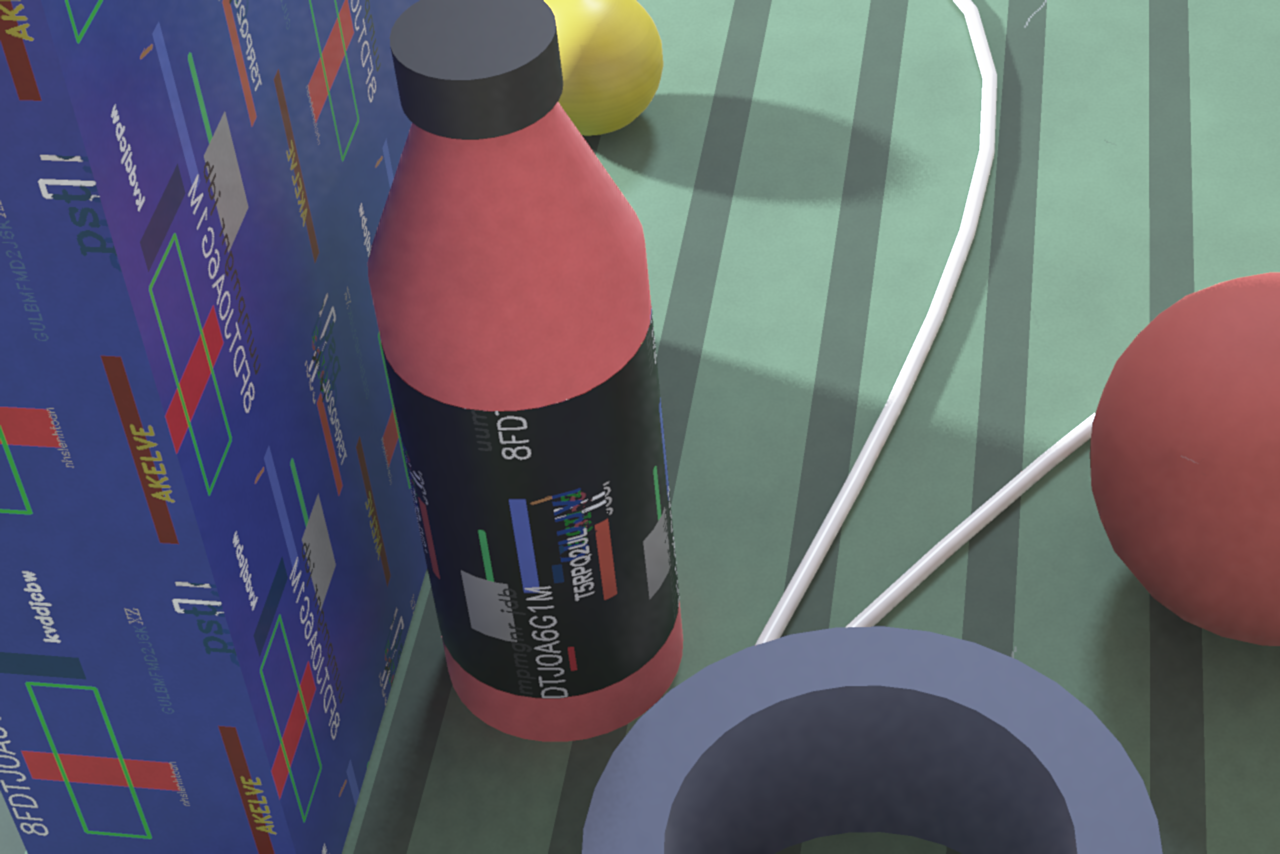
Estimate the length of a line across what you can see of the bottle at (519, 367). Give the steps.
Actual size ≈ 5.3 cm
Edge pixels: (389, 381), (655, 354)
Size in pixels = sqrt((655 - 389)^2 + (381 - 354)^2) = 267 px
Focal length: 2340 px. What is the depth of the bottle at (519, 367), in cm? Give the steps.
Depth = focal length * actual size / size in pixels = 2340 * 5.3 / 267 = 46.4 cm
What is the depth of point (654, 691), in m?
0.519
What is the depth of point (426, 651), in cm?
53.8
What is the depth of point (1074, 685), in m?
0.517
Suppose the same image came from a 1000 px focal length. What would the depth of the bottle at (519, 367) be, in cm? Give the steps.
Depth = focal length * actual size / size in pixels = 1000 * 5.3 / 267 = 19.9 cm
